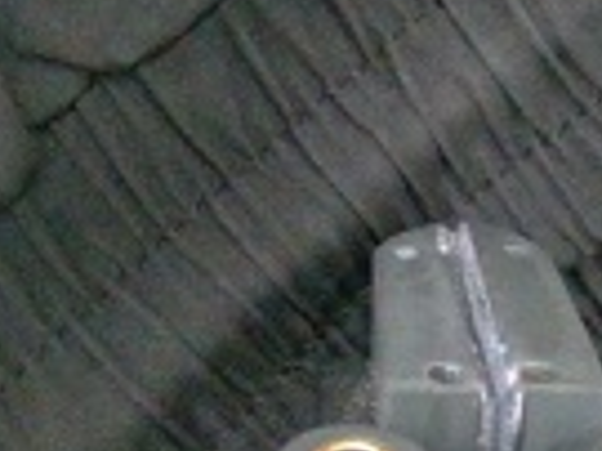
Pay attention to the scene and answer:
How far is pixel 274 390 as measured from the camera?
10.6cm

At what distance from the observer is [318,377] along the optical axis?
0.10 m

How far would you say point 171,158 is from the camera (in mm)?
107

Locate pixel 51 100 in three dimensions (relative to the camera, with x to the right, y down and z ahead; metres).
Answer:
(-0.027, -0.014, 0.107)

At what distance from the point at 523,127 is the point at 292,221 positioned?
0.085 feet

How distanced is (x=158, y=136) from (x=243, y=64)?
1.2 centimetres

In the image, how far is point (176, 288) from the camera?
0.10 m

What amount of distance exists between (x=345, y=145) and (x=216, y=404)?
0.03 meters

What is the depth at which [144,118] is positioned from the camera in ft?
0.35

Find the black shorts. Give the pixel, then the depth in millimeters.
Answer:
[144,136], 108 millimeters

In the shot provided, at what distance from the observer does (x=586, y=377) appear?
3.00 inches

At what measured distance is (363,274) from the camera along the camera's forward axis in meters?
0.10

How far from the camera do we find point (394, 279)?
0.09m

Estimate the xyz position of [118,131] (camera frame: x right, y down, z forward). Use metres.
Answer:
(-0.020, -0.010, 0.109)

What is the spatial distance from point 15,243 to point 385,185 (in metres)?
0.04
